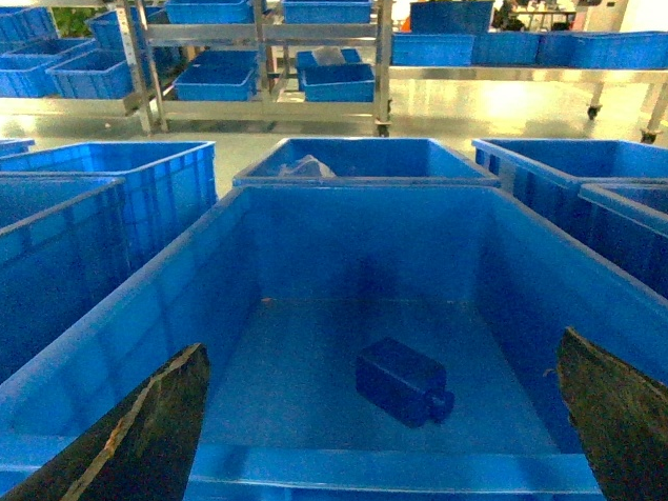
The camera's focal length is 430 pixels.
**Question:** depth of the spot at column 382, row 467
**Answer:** 137 millimetres

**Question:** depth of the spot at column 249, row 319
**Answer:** 520 millimetres

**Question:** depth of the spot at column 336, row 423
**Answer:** 370 millimetres

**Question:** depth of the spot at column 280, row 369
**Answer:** 438 millimetres

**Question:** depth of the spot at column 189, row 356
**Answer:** 93 millimetres

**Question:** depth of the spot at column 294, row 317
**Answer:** 531 millimetres

